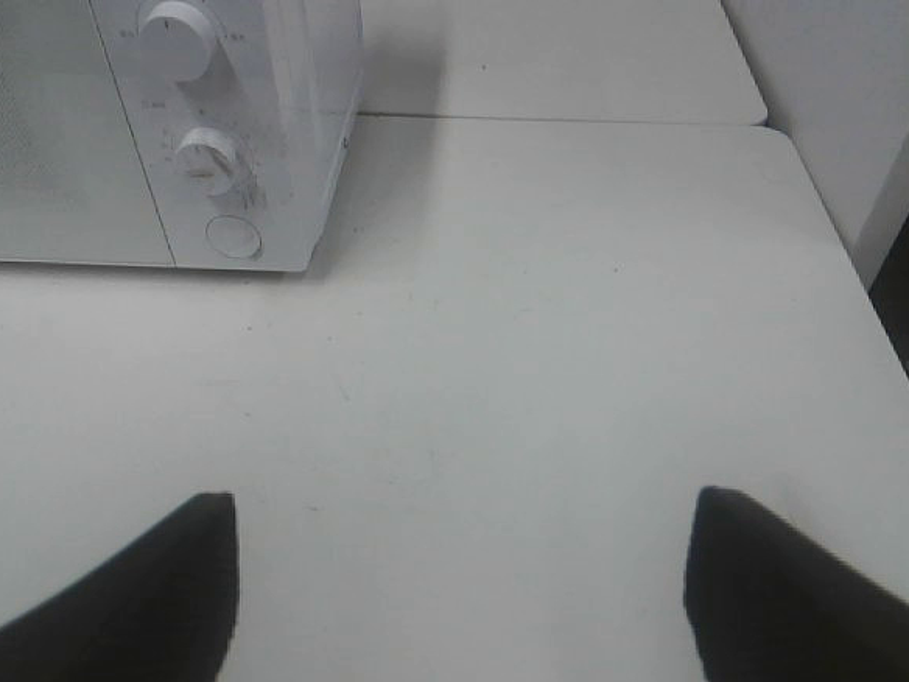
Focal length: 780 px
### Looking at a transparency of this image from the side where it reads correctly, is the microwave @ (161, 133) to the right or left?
left

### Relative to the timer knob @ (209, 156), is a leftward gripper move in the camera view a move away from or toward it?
toward

